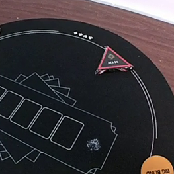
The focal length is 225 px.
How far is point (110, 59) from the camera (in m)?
0.384
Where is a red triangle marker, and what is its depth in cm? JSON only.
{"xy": [111, 61], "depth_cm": 38.0}
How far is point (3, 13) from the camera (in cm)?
49.4
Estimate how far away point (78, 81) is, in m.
0.371
